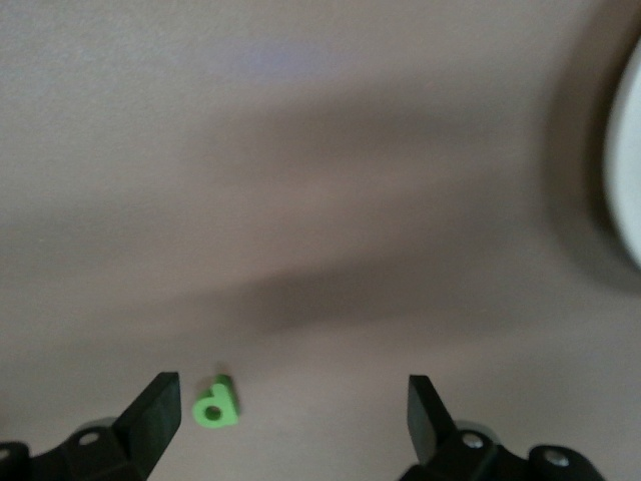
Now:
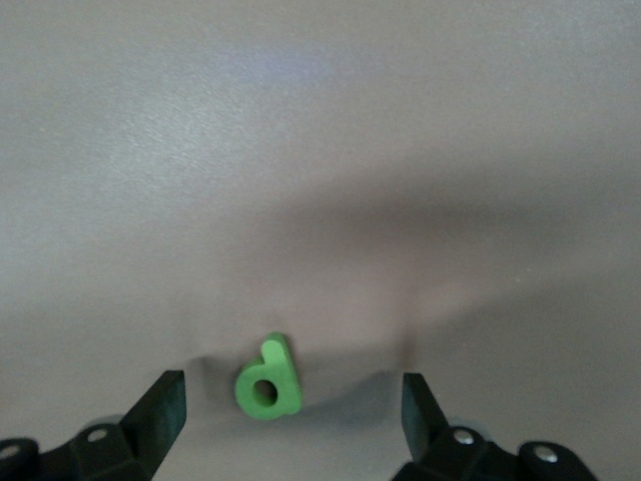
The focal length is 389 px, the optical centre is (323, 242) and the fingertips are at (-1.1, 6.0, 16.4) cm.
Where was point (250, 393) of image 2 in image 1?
[203, 413]
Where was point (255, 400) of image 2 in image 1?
[206, 417]
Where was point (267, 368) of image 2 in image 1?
[215, 399]
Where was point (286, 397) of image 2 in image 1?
[228, 415]
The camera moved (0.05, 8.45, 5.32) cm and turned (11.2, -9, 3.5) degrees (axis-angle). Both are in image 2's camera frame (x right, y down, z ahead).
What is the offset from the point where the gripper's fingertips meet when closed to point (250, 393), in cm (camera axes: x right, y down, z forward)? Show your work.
Same point in image 1: (203, 413)
Lens distortion: small
With the camera's turn undone = (203, 413) rotated by (-11.2, 9, -3.5) degrees = (271, 511)
Shift in y = 511 - 393 = 118 px
Pixels from centre = 511 - 242 = 269 px
Depth = (focal length × move down - pixels from centre × move ahead) / shift = (389 × 8.45 - 269 × 5.32) / 118 = (3287.05 - 1431.08) / 118 = 1855.97 / 118 = 15.7 cm
Right of the camera = (x - centre x) × depth / focal length = (250 - 323) × 15.7 / 389 = -2.9 cm
Down from the camera = (y - centre y) × depth / focal length = (393 - 242) × 15.7 / 389 = 6.1 cm
Offset = (right, down, depth) - fingertips = (-2.9, 6.1, 15.7) - (-1.1, 6.0, 16.4) = (-1.8, 0.1, -0.7) cm
Would closing now pinch that exact spot? yes
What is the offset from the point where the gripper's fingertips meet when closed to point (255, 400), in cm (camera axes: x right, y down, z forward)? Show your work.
Same point in image 1: (206, 417)
Lens distortion: small
With the camera's turn undone = (206, 417) rotated by (-11.2, 9, -3.5) degrees = (275, 516)
Shift in y = 516 - 400 = 116 px
Pixels from centre = 516 - 242 = 274 px
Depth = (focal length × move down - pixels from centre × move ahead) / shift = (389 × 8.45 - 274 × 5.32) / 116 = (3287.05 - 1457.68) / 116 = 1829.37 / 116 = 15.8 cm
Right of the camera = (x - centre x) × depth / focal length = (255 - 323) × 15.8 / 389 = -2.8 cm
Down from the camera = (y - centre y) × depth / focal length = (400 - 242) × 15.8 / 389 = 6.4 cm
Offset = (right, down, depth) - fingertips = (-2.8, 6.4, 15.8) - (-1.1, 6.0, 16.4) = (-1.7, 0.4, -0.6) cm
Would closing now pinch that exact spot? yes
